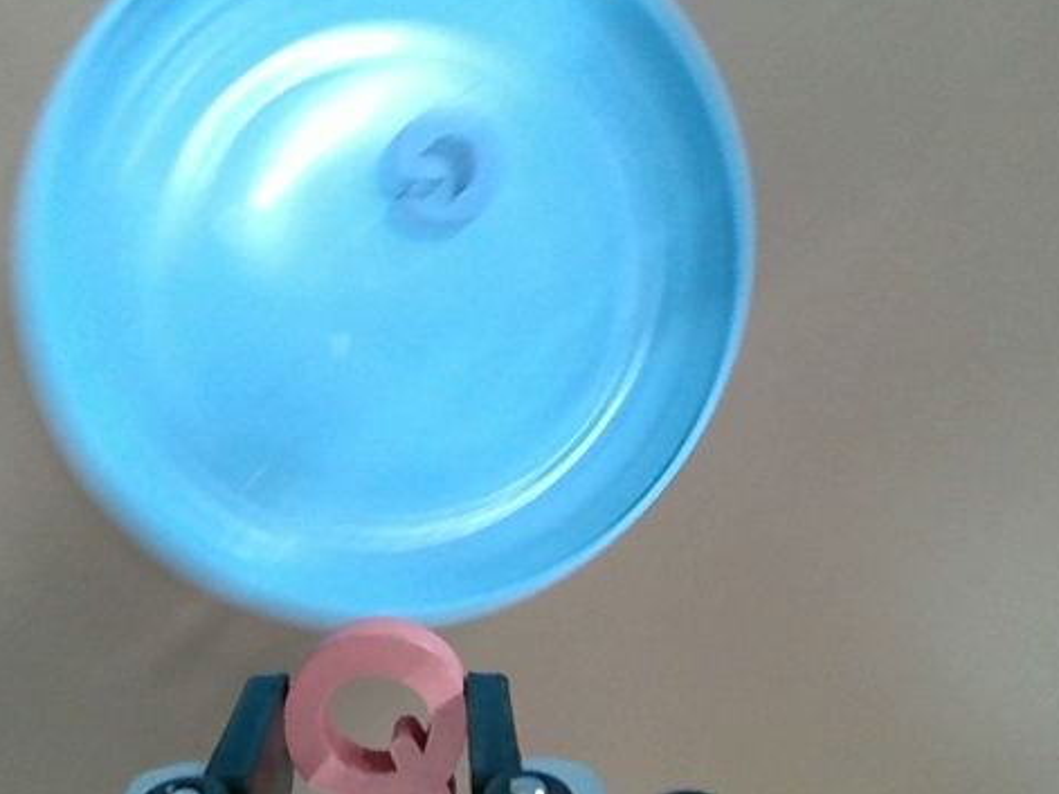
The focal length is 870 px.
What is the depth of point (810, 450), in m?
0.30
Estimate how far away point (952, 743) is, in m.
0.35
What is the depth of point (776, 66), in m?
0.27
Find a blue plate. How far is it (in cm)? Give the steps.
Pixel: (385, 226)
Edge pixels: (16, 247), (749, 247)
Apparent span = 749 − 16 = 733 px
Physical span ≈ 19.7 cm
Depth = focal length × physical span / apparent span = 870 × 19.7 / 733 = 23.4 cm
